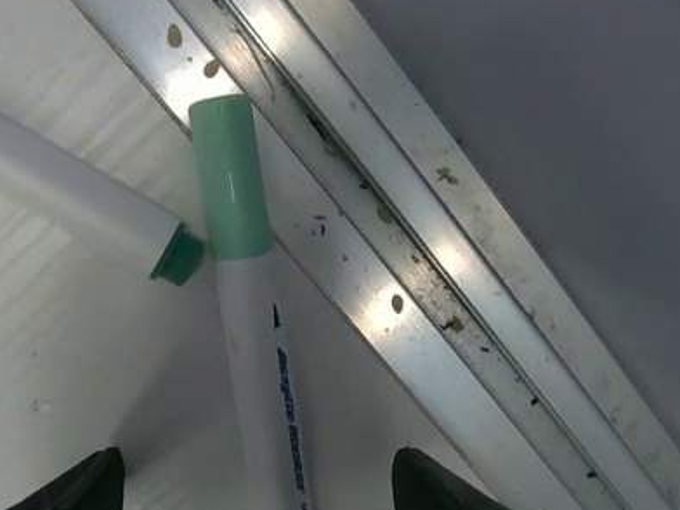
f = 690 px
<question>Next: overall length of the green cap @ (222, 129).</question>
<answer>3.1 cm</answer>
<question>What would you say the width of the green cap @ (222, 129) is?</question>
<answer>1.2 cm</answer>
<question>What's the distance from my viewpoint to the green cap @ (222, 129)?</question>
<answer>13.1 cm</answer>
